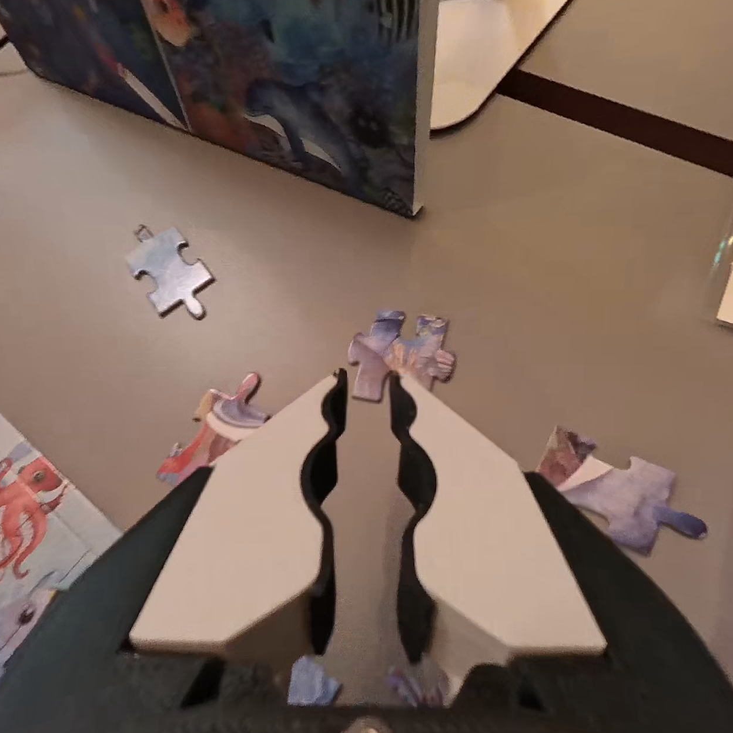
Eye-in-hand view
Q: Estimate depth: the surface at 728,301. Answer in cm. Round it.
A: 20 cm
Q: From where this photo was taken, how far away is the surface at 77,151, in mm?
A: 312 mm
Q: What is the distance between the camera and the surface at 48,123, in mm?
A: 328 mm
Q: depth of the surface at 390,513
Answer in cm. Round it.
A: 19 cm
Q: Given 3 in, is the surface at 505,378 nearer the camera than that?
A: No
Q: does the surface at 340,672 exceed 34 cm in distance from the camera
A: No
